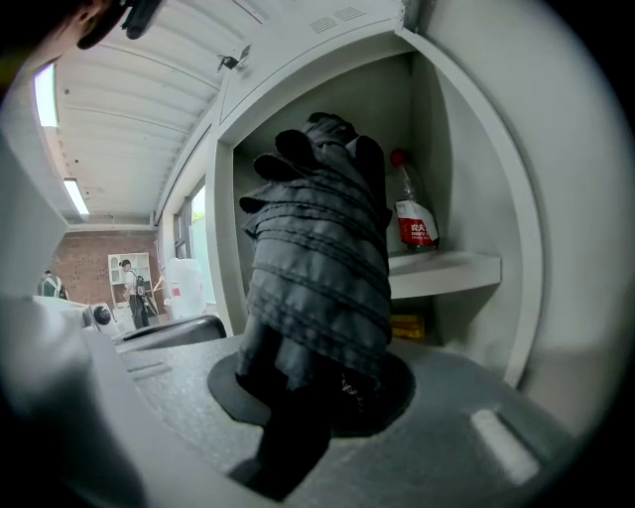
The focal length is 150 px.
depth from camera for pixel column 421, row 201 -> 267 mm.
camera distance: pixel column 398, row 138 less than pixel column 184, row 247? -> Yes
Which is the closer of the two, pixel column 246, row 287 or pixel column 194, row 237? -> The closer one is pixel column 246, row 287.
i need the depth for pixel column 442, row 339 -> The depth is 243 mm.
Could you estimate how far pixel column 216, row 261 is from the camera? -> 153 mm, roughly.
